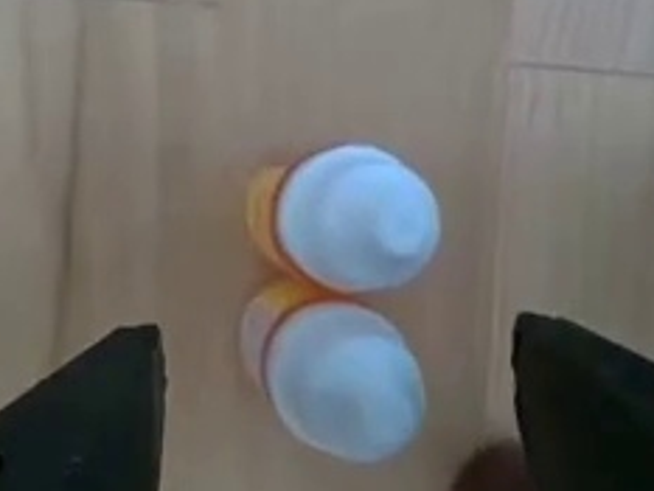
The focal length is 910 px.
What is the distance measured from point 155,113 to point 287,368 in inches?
1.89

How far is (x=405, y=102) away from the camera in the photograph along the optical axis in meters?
0.143

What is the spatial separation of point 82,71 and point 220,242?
0.033 metres

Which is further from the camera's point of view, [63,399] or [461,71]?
[461,71]

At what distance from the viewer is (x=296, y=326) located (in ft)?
0.365

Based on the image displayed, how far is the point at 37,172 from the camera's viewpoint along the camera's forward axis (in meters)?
0.131

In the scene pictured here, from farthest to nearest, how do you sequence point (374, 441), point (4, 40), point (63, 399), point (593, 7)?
point (593, 7), point (4, 40), point (374, 441), point (63, 399)

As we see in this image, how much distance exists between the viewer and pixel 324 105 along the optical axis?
0.140 metres

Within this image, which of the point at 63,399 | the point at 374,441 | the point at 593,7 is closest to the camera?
the point at 63,399

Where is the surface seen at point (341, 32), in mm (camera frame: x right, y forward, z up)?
(2, 140, 33)

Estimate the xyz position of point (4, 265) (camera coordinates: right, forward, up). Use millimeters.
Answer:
(-48, 131, -3)

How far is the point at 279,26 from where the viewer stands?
0.451ft

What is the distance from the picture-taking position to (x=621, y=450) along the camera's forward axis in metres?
0.085

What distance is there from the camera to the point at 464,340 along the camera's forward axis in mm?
149

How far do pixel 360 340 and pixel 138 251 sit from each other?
0.151 ft

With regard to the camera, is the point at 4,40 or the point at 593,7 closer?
the point at 4,40

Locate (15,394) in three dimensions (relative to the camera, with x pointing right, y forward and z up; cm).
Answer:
(-4.6, 13.3, -2.2)

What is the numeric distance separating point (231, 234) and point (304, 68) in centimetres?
2.8

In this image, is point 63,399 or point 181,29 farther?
point 181,29

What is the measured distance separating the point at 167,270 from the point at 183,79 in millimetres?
29

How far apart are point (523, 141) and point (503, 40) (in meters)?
0.016

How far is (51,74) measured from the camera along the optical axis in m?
0.130

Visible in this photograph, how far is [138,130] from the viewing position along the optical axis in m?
0.134
